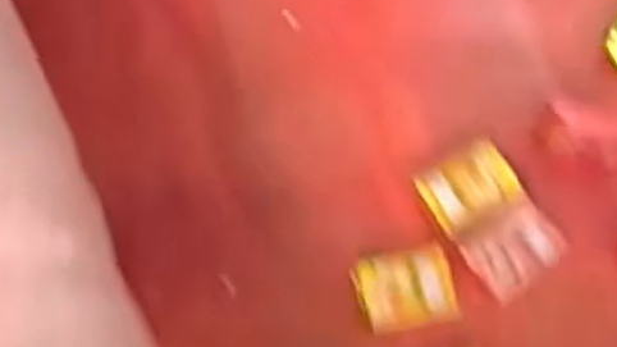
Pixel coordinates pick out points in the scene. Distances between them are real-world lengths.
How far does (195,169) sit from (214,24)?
1.83 inches

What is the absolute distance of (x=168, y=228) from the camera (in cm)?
26.0

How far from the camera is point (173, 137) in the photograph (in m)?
0.266

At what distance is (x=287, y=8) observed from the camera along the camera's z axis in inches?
11.09

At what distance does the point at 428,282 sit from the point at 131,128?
0.097 meters

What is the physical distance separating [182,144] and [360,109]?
0.054 m

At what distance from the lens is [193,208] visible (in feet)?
0.860

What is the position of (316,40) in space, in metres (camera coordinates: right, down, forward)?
(0.002, -0.040, 0.279)

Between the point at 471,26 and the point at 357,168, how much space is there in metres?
0.058

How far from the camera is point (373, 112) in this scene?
0.272 m

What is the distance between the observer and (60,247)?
18.1 cm

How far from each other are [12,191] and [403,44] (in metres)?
0.140

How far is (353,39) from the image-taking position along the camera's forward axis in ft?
0.917

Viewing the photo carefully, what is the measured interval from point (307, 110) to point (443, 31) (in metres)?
0.049

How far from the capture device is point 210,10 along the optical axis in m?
0.280

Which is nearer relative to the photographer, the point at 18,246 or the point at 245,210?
the point at 18,246

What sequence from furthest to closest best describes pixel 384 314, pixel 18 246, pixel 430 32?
pixel 430 32 → pixel 384 314 → pixel 18 246

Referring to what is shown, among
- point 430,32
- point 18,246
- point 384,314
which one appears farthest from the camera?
point 430,32

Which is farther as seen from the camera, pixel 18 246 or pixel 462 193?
pixel 462 193

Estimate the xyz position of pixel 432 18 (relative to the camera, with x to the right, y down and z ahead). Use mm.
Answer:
(38, -47, 282)

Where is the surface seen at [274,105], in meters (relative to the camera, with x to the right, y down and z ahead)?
(-0.010, -0.020, 0.271)

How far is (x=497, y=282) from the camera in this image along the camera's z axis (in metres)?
0.253

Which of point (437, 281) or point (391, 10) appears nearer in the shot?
point (437, 281)
